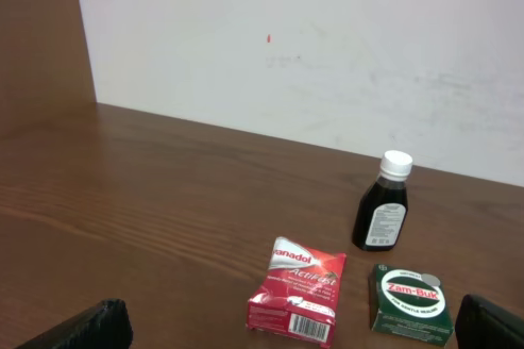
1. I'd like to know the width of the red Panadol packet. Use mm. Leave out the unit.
61
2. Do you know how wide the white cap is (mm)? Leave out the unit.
28
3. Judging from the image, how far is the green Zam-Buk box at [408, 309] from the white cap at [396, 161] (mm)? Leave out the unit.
137
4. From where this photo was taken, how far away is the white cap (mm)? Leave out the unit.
335
